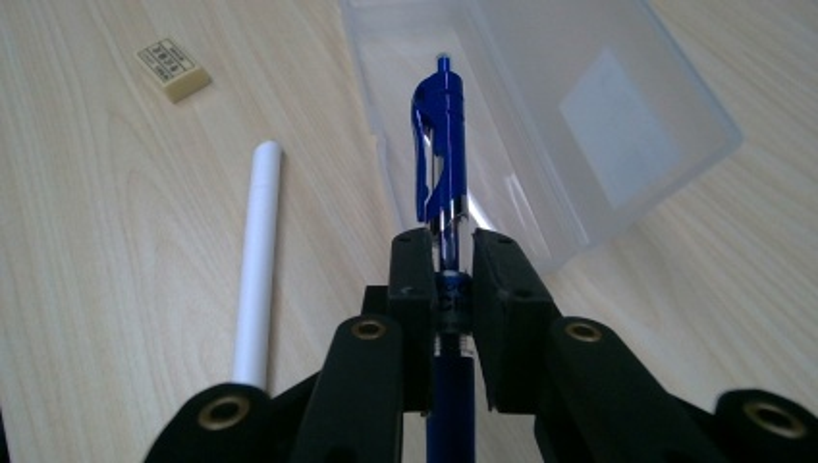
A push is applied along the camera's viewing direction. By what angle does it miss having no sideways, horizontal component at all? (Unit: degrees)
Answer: 26°
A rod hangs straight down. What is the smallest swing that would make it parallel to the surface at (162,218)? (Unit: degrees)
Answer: 90°
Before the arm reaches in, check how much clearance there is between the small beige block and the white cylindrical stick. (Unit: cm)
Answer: 5.8cm
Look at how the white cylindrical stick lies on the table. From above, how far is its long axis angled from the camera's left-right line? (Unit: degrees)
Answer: 86°
